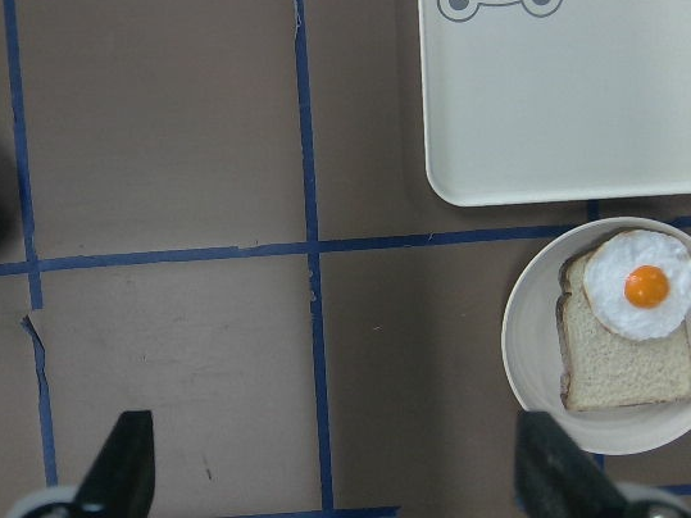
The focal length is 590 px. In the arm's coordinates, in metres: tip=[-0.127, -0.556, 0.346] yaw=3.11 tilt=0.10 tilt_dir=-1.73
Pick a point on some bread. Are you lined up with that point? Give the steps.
Bread: pixel (612, 371)
Where the gripper would land: (297, 273)
Offset right in the image ≈ 0.258 m
Offset up in the image ≈ -0.086 m
Image right, in the arm's axes = (cos(yaw), sin(yaw)) = (cos(3.11), sin(3.11)) = (-1.000, 0.032)
Image up, in the arm's axes = (-sin(yaw), cos(yaw)) = (-0.032, -1.000)
Move = offset right × image right + offset up × image up = 0.258 × (-1.000, 0.032) + (-0.086) × (-0.032, -1.000) = (-0.255, 0.094) m
Target = tip + move = (-0.127, -0.556) + (-0.255, 0.094) = (-0.382, -0.462) m
Distance to move = √((-0.255)² + 0.094²) = 0.272 m
Lined up (within 0.02 m)? 0.272 ≥ 0.02, so no
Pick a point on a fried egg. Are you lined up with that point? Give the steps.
Fried egg: pixel (637, 275)
Where the gripper would land: (297, 273)
Offset right in the image ≈ 0.274 m
Offset up in the image ≈ -0.004 m
Image right, in the arm's axes = (cos(yaw), sin(yaw)) = (cos(3.11), sin(3.11)) = (-1.000, 0.032)
Image up, in the arm's axes = (-sin(yaw), cos(yaw)) = (-0.032, -1.000)
Move = offset right × image right + offset up × image up = 0.274 × (-1.000, 0.032) + (-0.004) × (-0.032, -1.000) = (-0.274, 0.013) m
Target = tip + move = (-0.127, -0.556) + (-0.274, 0.013) = (-0.401, -0.543) m
Distance to move = √((-0.274)² + 0.013²) = 0.274 m
Lined up (within 0.02 m)? 0.274 ≥ 0.02, so no
